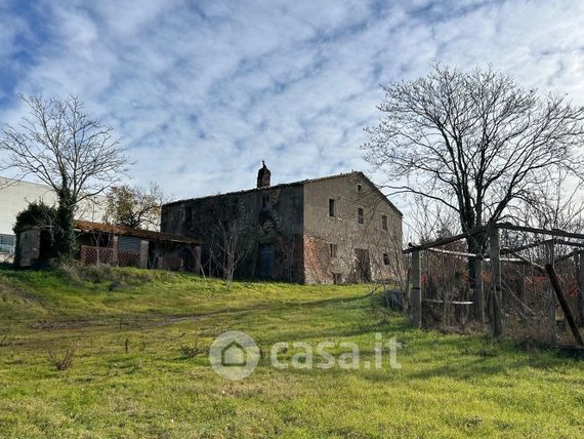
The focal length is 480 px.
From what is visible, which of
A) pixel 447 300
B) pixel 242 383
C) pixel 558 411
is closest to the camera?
pixel 558 411

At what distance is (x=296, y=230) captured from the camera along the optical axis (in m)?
27.8

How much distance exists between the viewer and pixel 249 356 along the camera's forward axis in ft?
25.9

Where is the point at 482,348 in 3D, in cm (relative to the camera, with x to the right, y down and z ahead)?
(335, 227, 831)

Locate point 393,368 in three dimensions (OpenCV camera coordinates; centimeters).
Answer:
(151, 221, 702)

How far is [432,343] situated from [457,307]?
3132 mm

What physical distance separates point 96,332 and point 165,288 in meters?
9.34

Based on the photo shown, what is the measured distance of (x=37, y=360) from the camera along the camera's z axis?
26.6ft

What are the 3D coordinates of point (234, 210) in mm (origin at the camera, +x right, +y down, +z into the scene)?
(-3696, -546, 30757)

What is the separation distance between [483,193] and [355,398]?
12633mm

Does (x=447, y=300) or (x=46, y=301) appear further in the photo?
(x=46, y=301)

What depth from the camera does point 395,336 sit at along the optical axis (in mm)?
9582

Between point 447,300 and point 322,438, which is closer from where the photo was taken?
point 322,438

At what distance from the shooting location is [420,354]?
798cm

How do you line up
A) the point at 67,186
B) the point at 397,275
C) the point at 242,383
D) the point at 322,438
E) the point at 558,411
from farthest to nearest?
1. the point at 67,186
2. the point at 397,275
3. the point at 242,383
4. the point at 558,411
5. the point at 322,438

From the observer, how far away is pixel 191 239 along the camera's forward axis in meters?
30.5

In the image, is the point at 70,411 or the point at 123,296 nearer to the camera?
the point at 70,411

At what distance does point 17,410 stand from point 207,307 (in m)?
11.7

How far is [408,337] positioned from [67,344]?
6924 mm

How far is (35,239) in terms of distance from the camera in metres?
22.2

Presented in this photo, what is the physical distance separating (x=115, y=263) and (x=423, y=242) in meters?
16.5

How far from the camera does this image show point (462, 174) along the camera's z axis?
16698mm

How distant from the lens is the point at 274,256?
28.6 meters
